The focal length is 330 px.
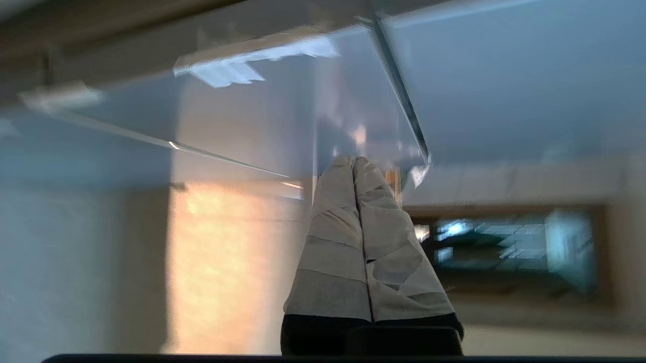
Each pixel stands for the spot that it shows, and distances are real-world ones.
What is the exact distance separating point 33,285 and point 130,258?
1.111 ft

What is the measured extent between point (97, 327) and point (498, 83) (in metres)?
1.46

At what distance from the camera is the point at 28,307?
3.356 ft

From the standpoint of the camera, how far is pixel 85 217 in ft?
3.94

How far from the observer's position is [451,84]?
0.40 meters

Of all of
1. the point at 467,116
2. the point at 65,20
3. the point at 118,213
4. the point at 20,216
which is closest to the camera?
the point at 65,20

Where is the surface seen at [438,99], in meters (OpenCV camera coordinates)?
(0.158, -0.117, 0.449)

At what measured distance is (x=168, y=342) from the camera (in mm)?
1516

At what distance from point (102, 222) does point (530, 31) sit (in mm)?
1443

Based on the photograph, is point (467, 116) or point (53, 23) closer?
point (53, 23)

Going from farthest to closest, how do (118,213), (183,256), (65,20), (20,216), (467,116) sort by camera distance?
(183,256) → (118,213) → (20,216) → (467,116) → (65,20)

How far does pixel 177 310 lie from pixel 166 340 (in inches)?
5.23

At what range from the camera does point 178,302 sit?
1579 millimetres

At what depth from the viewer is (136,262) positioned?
1.38 meters

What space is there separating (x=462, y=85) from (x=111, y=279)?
1402mm

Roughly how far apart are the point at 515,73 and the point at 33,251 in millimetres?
1376

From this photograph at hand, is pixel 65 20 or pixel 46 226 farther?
pixel 46 226

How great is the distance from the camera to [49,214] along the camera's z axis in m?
1.08

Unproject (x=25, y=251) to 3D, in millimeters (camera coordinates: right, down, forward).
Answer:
(-932, 211, 1032)

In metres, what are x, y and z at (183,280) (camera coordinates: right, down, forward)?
(-0.671, 0.464, 1.587)

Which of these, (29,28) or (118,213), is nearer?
(29,28)

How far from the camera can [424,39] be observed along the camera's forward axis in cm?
29.0

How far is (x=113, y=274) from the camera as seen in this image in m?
1.29
